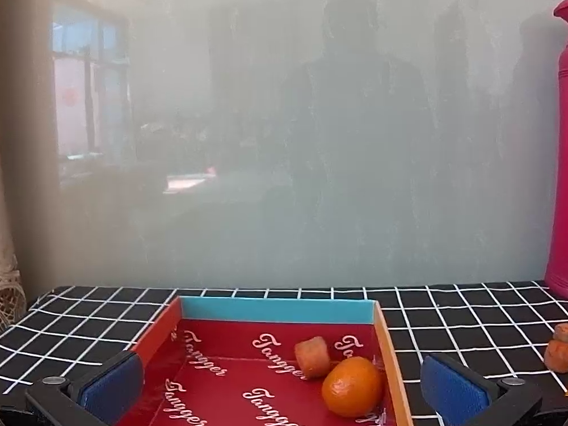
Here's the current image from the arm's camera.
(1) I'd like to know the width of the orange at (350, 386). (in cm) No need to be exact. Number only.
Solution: 4
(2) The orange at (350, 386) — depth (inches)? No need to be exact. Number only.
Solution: 10
